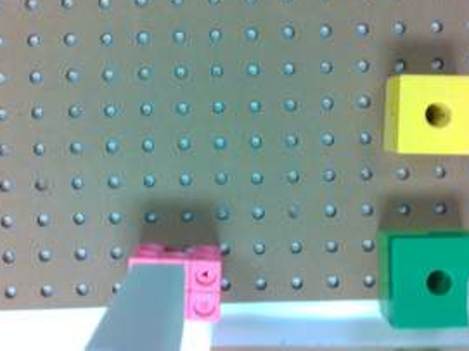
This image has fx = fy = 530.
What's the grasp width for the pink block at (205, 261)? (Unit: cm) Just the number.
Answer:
1.9
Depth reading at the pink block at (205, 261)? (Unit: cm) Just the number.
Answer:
33.6
